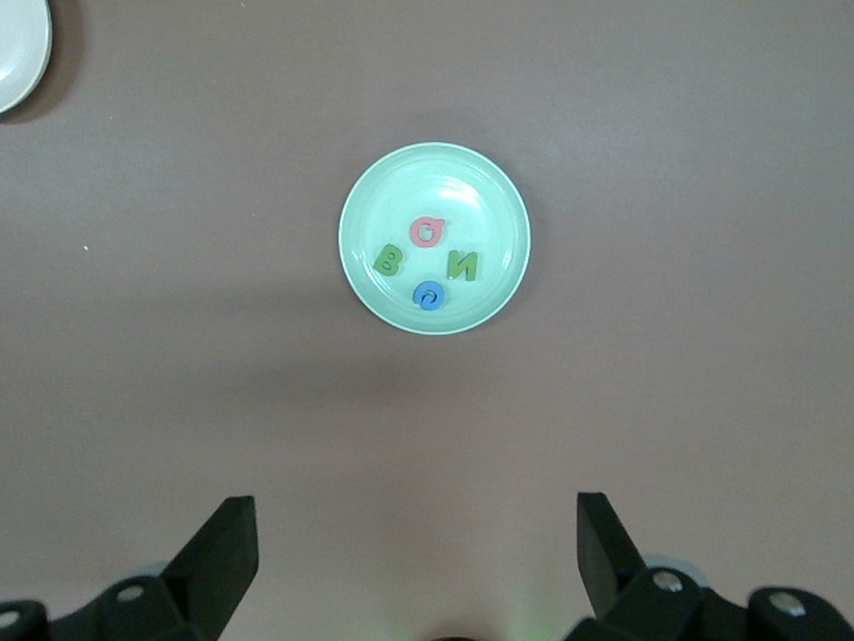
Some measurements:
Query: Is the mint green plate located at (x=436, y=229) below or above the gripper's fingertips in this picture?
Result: The mint green plate located at (x=436, y=229) appears above the gripper's fingertips in the picture.
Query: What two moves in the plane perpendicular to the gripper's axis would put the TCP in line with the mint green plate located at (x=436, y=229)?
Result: It's 0.3 centimetres left and 9.2 centimetres up.
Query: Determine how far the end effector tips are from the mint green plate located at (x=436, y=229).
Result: Looks like 43.9 centimetres.
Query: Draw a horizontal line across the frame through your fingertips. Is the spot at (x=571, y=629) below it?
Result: Yes.
